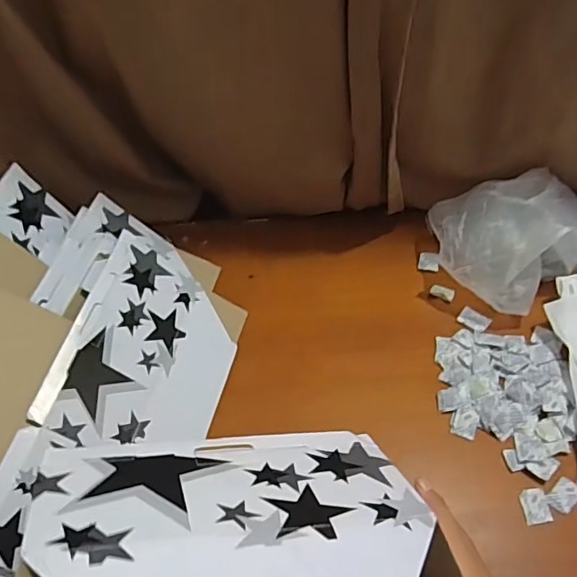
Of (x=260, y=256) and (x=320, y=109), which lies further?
(x=260, y=256)

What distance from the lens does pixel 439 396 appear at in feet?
2.183

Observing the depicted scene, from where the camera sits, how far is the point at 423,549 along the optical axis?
32.6 centimetres

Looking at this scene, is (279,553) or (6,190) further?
(6,190)

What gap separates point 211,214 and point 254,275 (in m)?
0.165

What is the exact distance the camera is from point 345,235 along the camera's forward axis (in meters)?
0.879

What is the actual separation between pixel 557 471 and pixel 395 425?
0.195 m

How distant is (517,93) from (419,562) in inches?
22.86

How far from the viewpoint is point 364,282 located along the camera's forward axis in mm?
804

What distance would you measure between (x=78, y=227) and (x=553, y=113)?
616 millimetres

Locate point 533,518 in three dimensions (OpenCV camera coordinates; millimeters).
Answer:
(280, 263, 559)

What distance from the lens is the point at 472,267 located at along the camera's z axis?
710 millimetres

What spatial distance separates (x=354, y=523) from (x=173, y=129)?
1.829 ft

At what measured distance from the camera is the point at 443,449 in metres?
0.627

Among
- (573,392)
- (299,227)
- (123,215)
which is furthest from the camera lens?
(299,227)

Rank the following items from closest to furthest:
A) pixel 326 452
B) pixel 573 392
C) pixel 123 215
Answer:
pixel 326 452 < pixel 573 392 < pixel 123 215

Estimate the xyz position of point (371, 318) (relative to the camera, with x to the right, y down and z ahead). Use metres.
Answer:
(0.118, 0.050, 0.759)

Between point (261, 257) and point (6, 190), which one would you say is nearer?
point (6, 190)

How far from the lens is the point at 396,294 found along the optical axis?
784 millimetres

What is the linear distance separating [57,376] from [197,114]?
1.177 ft

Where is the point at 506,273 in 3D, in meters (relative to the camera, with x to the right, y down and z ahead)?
(0.277, -0.010, 0.697)

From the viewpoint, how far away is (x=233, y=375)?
27.66 inches

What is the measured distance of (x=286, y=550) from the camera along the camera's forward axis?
0.305 m
